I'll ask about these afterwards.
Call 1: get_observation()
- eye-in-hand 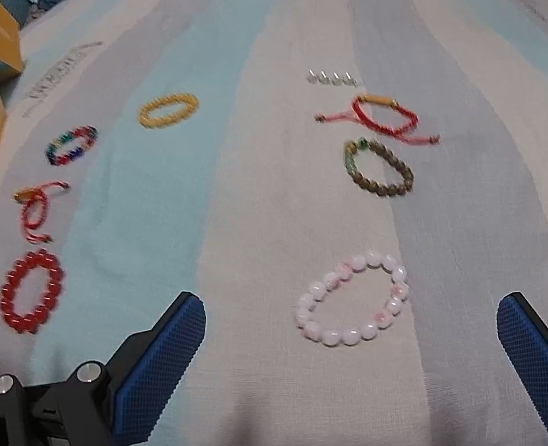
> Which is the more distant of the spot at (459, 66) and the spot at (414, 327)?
the spot at (459, 66)
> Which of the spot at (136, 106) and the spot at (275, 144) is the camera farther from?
the spot at (136, 106)
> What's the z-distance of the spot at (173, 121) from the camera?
0.367 m
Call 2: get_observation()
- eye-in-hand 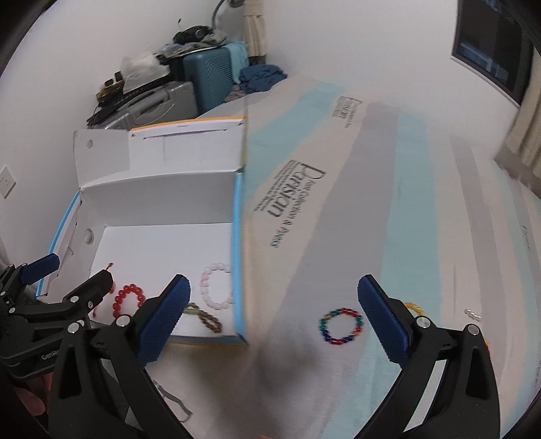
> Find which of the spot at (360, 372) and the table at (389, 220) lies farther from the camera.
the table at (389, 220)
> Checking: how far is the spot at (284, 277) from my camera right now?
0.321 m
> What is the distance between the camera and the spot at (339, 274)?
0.328 m
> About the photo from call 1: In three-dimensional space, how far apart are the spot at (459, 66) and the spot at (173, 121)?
0.372 m
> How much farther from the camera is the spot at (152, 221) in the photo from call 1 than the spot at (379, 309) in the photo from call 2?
0.207 m
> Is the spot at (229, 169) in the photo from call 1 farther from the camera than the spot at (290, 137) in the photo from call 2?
no
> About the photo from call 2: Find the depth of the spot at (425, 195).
0.476 m
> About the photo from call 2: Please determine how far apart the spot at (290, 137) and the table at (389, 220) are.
0.379 m
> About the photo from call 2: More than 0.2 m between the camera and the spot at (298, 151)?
yes
